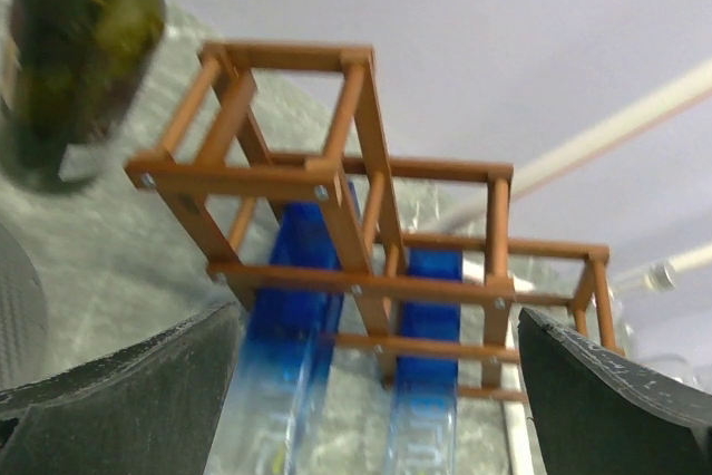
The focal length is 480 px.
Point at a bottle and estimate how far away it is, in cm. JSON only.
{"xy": [81, 32], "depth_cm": 25.8}
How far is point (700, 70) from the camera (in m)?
0.358
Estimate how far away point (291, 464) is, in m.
0.326
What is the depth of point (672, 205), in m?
0.741
